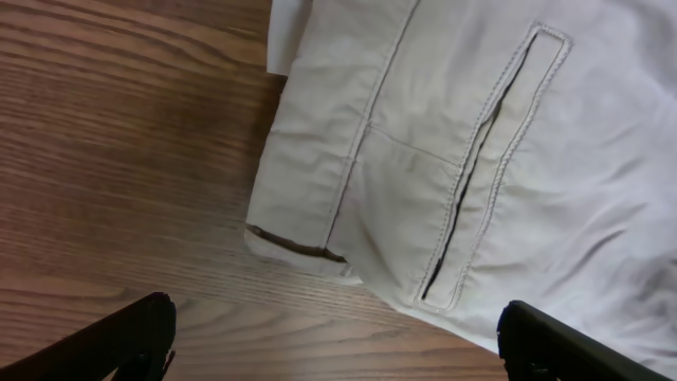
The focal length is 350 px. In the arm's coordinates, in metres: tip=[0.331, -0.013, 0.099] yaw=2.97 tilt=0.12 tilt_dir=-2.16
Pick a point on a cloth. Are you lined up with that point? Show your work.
Cloth: at (467, 184)
Going straight down, the gripper lands at: (330, 219)
Offset right in the picture ≈ 0.065 m
Offset up in the picture ≈ 0.012 m
Picture right, in the arm's axes = (cos(yaw), sin(yaw)) = (cos(2.97), sin(2.97)) = (-0.985, 0.171)
Picture up, in the arm's axes = (-sin(yaw), cos(yaw)) = (-0.171, -0.985)
Move = offset right × picture right + offset up × picture up = 0.065 × (-0.985, 0.171) + 0.012 × (-0.171, -0.985) = (-0.066, -0.001) m
New position = tip + move = (0.331, -0.013) + (-0.066, -0.001) = (0.265, -0.014) m
Distance to move = √((-0.066)² + (-0.001)²) = 0.066 m
Lined up (within 0.02 m)? 0.066 ≥ 0.02, so no
